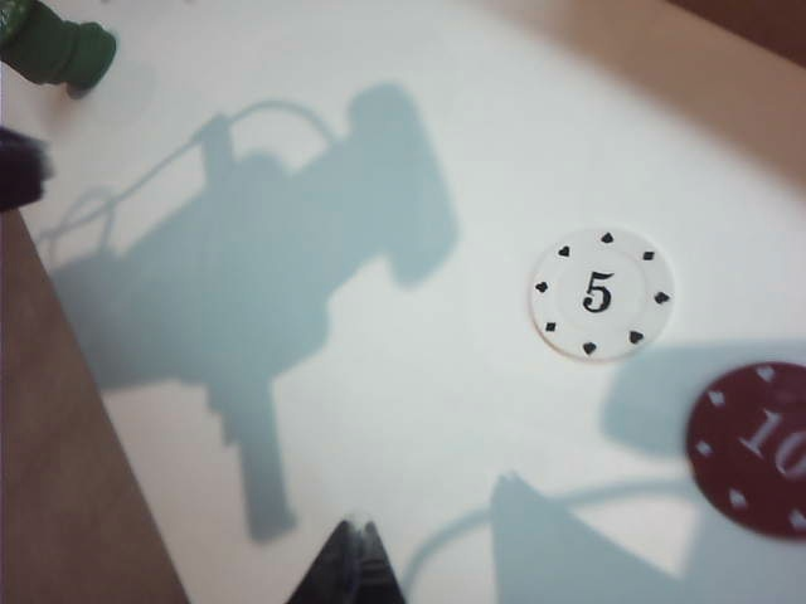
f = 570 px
Query: In standard image coordinates, where y grows downward, which of the white chip at [602, 296] or the dark red chip at [746, 441] has the larger y value?
Result: the dark red chip
Query: Suppose another picture is butted against this photo's left edge. Is the dark red chip at [746, 441] nearer that shared border than the opposite edge?
Result: no
Query: Tapping the dark red chip at [746, 441] on its right edge sends it which way, away from the centre or toward the centre of the image?
Result: toward the centre
Query: If the white chip at [602, 296] were knocked straight sideways toward the closer of the photo's left and right edges, which edge would it head for, right or left?
Result: right
